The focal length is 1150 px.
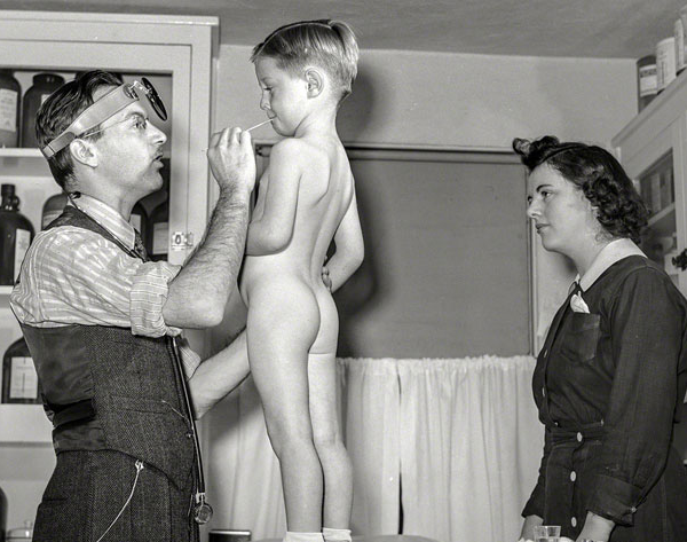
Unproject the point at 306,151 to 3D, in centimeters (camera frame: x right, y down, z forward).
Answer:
(-6, -18, 175)

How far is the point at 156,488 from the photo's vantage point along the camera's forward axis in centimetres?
153

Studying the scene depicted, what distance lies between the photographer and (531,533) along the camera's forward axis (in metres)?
2.12

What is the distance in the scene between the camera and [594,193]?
7.12 ft

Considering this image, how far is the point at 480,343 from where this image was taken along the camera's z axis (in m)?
3.19

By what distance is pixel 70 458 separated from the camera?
154cm

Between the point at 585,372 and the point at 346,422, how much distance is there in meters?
1.11

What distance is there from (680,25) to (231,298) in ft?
4.27

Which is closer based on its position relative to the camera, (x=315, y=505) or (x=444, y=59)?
(x=315, y=505)

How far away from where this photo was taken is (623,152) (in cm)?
321

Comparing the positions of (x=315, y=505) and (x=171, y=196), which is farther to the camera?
(x=171, y=196)

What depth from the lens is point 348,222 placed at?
1914 millimetres

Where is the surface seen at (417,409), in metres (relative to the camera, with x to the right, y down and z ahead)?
(0.20, 0.37, 3.09)

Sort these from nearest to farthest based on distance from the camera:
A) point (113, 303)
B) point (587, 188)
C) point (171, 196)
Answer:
point (113, 303) < point (587, 188) < point (171, 196)

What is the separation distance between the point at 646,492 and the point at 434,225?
57.6 inches

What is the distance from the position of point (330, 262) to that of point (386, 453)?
4.04 ft

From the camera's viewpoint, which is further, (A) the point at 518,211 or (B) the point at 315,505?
(A) the point at 518,211

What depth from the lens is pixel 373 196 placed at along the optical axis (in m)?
3.23

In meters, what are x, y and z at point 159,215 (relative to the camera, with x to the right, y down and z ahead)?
(-0.46, -0.14, 2.89)

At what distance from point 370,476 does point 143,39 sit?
1.27 m

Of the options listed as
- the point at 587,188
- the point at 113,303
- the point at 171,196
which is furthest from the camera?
the point at 171,196

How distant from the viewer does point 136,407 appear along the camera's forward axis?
60.8 inches
